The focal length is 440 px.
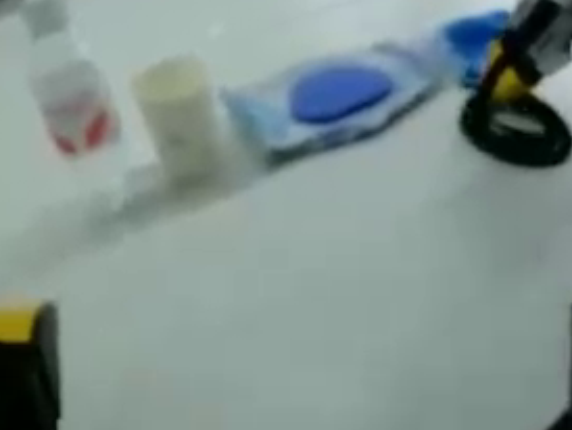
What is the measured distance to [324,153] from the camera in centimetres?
37.4

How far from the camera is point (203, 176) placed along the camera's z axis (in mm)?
370

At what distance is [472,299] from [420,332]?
42 mm

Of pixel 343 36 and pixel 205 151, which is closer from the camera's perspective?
pixel 205 151

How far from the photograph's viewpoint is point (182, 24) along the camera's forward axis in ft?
2.064

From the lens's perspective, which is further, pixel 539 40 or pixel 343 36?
pixel 343 36

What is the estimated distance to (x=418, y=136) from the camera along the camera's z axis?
0.378m

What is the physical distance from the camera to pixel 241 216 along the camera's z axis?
1.091ft

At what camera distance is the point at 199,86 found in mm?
315

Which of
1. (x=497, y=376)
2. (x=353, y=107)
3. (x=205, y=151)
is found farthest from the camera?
(x=353, y=107)

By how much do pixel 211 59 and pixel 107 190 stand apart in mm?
252

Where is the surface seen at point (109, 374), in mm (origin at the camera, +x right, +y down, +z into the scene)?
(-106, 101, 244)

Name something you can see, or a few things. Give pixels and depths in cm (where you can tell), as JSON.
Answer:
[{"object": "white round table", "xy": [353, 324], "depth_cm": 25.9}, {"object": "blue lid", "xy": [332, 94], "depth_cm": 41.6}, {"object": "red label", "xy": [94, 130], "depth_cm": 29.3}, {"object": "paper cup", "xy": [178, 115], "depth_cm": 31.8}, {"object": "coiled black cable", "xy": [516, 132]}, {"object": "small blue tissue packet", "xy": [472, 36], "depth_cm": 45.2}]

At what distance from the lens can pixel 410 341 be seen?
24.5 centimetres

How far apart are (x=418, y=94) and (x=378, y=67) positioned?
0.065 meters

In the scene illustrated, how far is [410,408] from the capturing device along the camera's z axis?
216 millimetres

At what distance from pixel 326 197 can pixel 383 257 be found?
72 millimetres

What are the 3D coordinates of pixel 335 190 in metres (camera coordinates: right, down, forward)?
(0.038, -0.018, 0.341)
